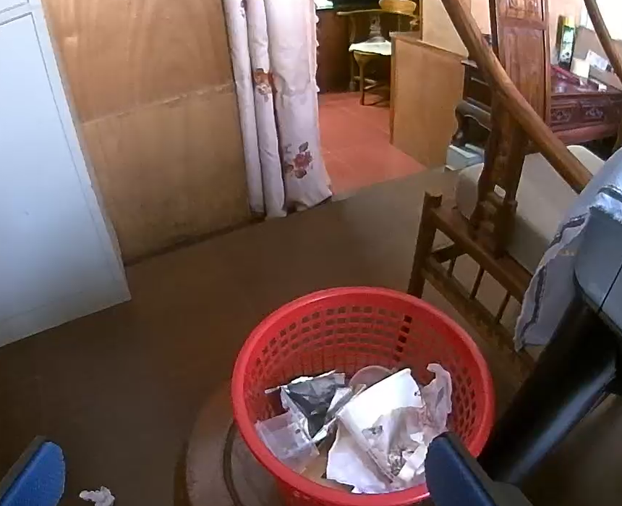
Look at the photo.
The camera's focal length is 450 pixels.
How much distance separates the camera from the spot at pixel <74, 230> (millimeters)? 1019 mm
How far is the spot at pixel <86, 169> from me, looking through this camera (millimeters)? 953 mm
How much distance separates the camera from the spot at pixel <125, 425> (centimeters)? 87.4 cm
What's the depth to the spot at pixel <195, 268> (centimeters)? 132.5 cm
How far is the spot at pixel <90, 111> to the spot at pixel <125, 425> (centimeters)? 94.4 cm
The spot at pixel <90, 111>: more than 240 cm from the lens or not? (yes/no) no
